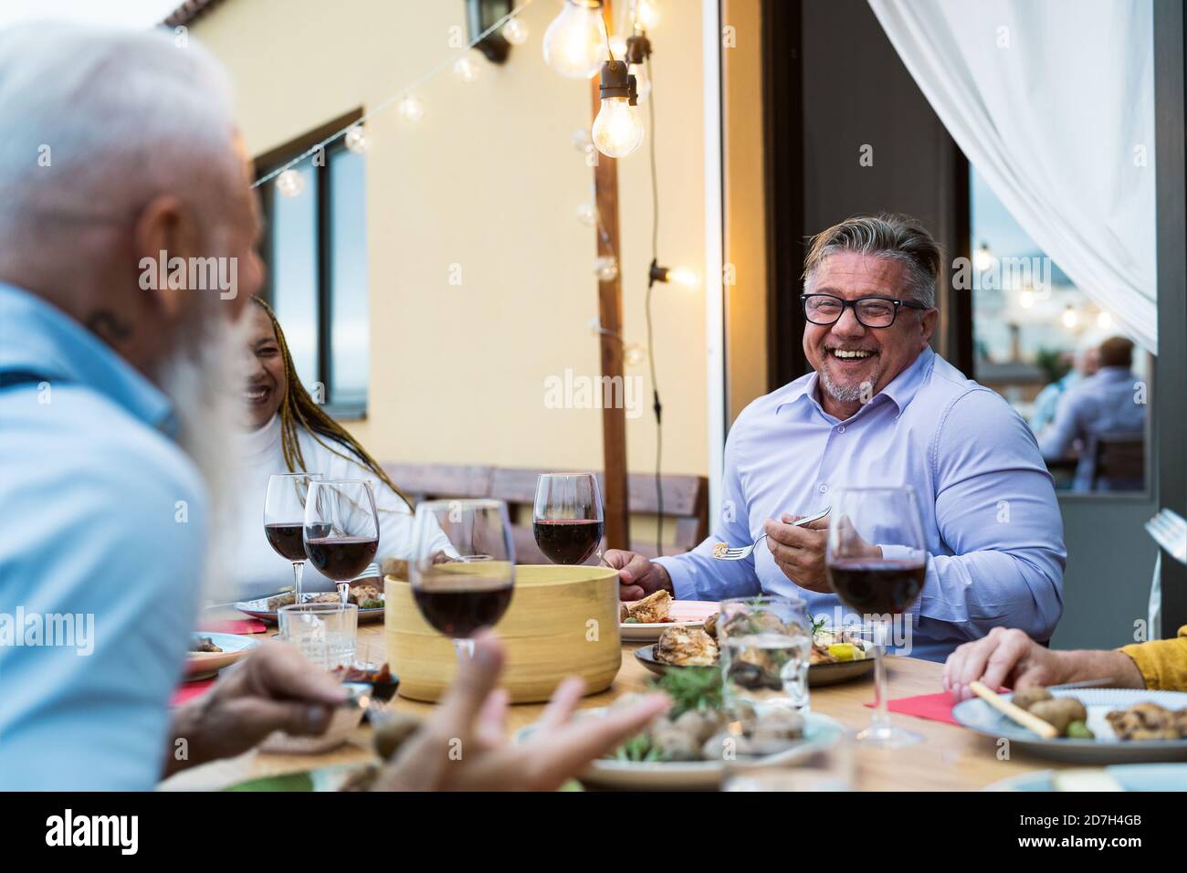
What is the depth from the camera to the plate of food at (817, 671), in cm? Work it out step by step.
Edges: (636, 648), (873, 666)
True size across the view ≈ 30.9 cm
Apparent size = √((873 − 636)² + (666 − 648)²) = 238 px
Focal length ≈ 1110 px
Depth = focal length × true size / apparent size = 1110 × 30.9 / 238 = 144.1 cm
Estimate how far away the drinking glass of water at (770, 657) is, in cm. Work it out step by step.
Edges: (760, 596), (760, 715)
True size across the view ≈ 12.9 cm
Apparent size = 715 − 596 = 119 px
Depth = focal length × true size / apparent size = 1110 × 12.9 / 119 = 120.3 cm
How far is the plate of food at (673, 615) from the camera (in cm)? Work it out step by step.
Edges: (619, 625), (719, 608)
True size across the view ≈ 16.1 cm
Apparent size = √((719 − 619)² + (625 − 608)²) = 101 px
Depth = focal length × true size / apparent size = 1110 × 16.1 / 101 = 176.9 cm
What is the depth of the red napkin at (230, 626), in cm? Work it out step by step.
Edges: (201, 626), (266, 627)
True size across the view ≈ 11.3 cm
Apparent size = √((266 − 201)² + (627 − 626)²) = 65 px
Depth = focal length × true size / apparent size = 1110 × 11.3 / 65 = 193.0 cm
